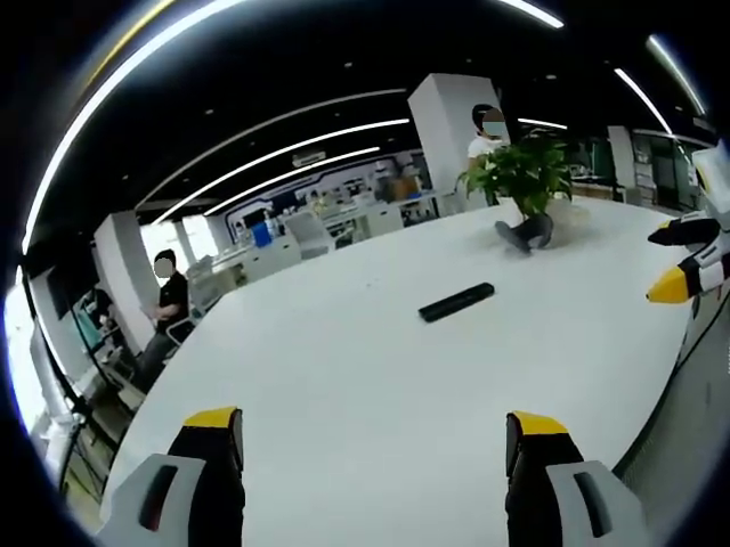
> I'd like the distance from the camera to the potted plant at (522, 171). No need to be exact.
20 in, roughly.
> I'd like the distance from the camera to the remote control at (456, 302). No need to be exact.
16 in, roughly.
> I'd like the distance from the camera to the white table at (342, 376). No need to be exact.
13 in, roughly.
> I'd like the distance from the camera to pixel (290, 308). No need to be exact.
25 in, roughly.
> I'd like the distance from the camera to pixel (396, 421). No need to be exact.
9 in, roughly.
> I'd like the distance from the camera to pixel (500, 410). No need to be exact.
8 in, roughly.
